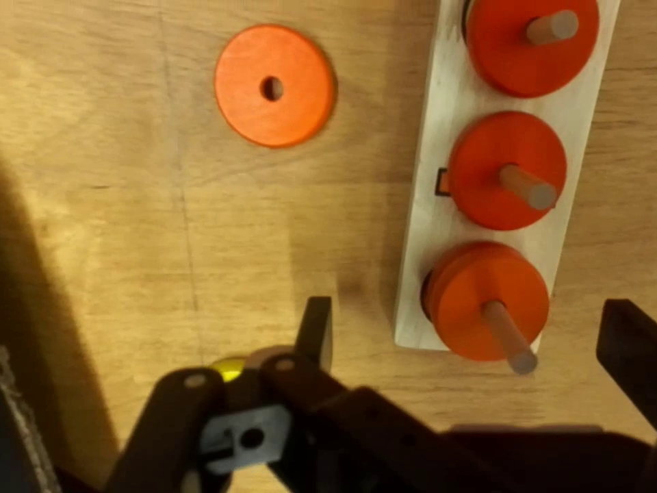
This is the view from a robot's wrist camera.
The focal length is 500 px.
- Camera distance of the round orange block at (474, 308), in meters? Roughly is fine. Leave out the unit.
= 0.16
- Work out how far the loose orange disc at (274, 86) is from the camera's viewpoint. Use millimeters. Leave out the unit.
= 168
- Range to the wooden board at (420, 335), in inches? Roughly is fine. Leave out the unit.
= 7
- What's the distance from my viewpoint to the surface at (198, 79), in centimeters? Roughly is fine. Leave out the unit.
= 17
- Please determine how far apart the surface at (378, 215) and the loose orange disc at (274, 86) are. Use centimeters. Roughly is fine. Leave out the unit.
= 6
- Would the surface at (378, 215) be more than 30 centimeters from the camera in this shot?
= No.
